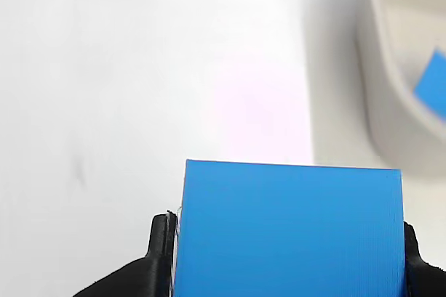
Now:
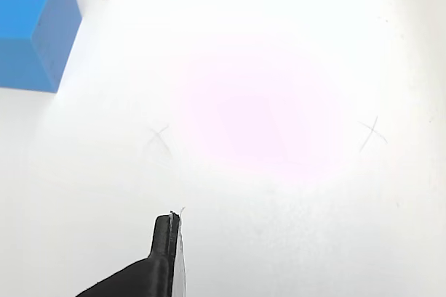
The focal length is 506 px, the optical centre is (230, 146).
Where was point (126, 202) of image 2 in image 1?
out of view
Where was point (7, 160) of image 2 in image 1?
out of view
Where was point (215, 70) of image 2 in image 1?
out of view
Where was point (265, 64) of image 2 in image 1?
out of view
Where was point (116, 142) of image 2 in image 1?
out of view
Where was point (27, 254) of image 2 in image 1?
out of view
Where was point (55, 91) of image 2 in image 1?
out of view
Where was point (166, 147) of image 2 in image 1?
out of view
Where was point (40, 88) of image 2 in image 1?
out of view
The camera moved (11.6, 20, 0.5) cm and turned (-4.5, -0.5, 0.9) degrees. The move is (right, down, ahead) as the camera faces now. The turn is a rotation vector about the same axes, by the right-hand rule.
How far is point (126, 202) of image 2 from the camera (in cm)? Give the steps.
Match in image 1: out of view, so can't triangulate
Estimated depth ≈ 22.5 cm
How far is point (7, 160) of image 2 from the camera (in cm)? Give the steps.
Match in image 1: out of view, so can't triangulate
Estimated depth ≈ 22.9 cm
